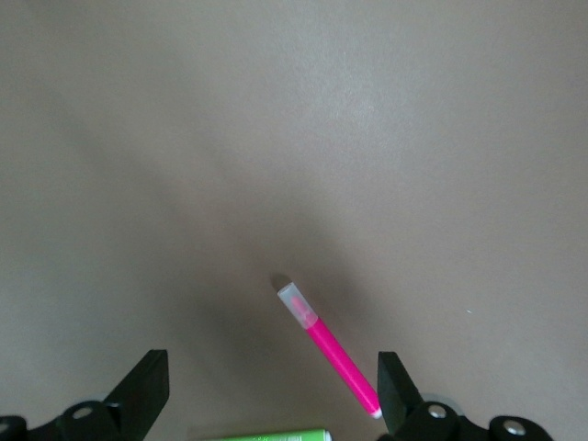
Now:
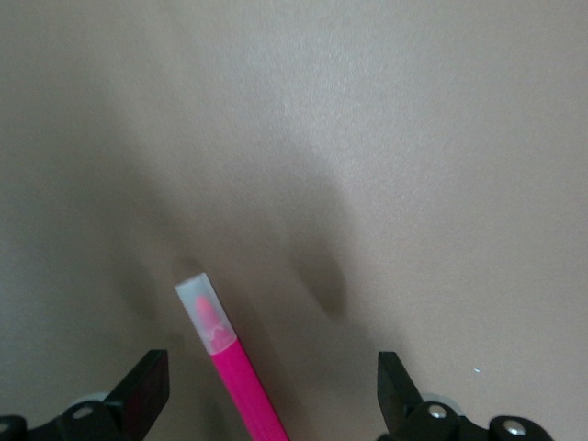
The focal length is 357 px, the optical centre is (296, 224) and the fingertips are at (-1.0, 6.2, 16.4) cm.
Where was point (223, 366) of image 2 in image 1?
[315, 335]
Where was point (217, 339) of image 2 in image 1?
[307, 319]
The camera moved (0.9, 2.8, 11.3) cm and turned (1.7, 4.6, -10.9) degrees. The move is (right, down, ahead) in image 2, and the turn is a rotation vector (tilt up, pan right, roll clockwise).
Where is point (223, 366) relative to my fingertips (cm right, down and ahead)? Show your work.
In image 1: (315, 335)
Lens distortion: small
With the camera's turn undone = (315, 335) rotated by (-1.7, -4.6, 10.9) degrees = (264, 346)
Shift in x = 264 − 223 = 41 px
Pixels from centre = 264 − 296 = -32 px
Depth = (focal length × move right − pixels from centre × move ahead) / shift = (357 × 0.9 − (-32) × 11.3) / 41 = (321.3 − (-361.6)) / 41 = 682.9 / 41 = 16.7 cm
Right of the camera = (x − centre x) × depth / focal length = (223 − 296) × 16.7 / 357 = -3.4 cm
Down from the camera = (y − centre y) × depth / focal length = (366 − 224) × 16.7 / 357 = 6.6 cm
From the fingertips = (right, down, depth) − fingertips = (-3.4, 6.6, 16.7) − (-1.0, 6.2, 16.4) = (-2.4, 0.4, 0.3) cm
Between the fingers? maybe
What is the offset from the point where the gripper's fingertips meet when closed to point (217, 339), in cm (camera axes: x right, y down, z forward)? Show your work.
In image 1: (307, 319)
Lens distortion: small
With the camera's turn undone = (307, 319) rotated by (-1.7, -4.6, 10.9) degrees = (259, 328)
Shift in x = 259 − 217 = 42 px
Pixels from centre = 259 − 296 = -37 px
Depth = (focal length × move right − pixels from centre × move ahead) / shift = (357 × 0.9 − (-37) × 11.3) / 42 = (321.3 − (-418.1)) / 42 = 739.4 / 42 = 17.6 cm
Right of the camera = (x − centre x) × depth / focal length = (217 − 296) × 17.6 / 357 = -3.9 cm
Down from the camera = (y − centre y) × depth / focal length = (339 − 224) × 17.6 / 357 = 5.7 cm
From the fingertips = (right, down, depth) − fingertips = (-3.9, 5.7, 17.6) − (-1.0, 6.2, 16.4) = (-2.9, -0.5, 1.2) cm
Between the fingers? maybe
